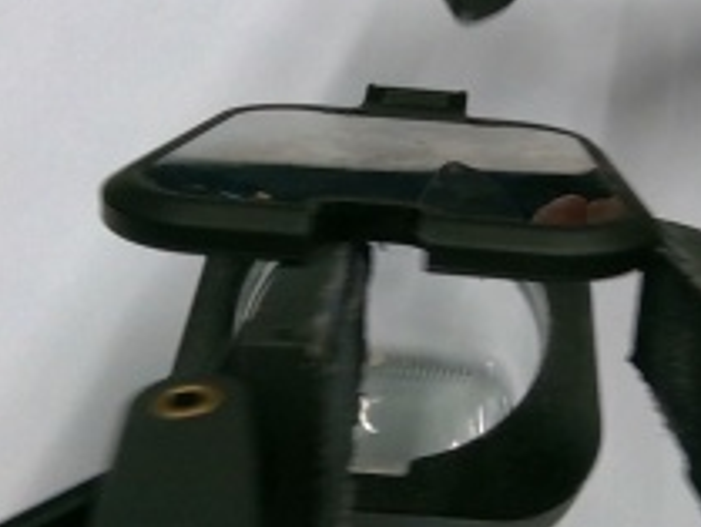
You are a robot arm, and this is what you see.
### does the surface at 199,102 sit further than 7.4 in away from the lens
Yep.

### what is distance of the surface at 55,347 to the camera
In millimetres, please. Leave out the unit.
231

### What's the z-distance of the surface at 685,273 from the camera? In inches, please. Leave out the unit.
3.2

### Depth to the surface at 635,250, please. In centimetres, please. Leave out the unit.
8.5

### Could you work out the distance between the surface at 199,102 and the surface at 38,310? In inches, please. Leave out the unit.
3.9

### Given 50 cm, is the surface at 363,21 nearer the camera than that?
Yep.

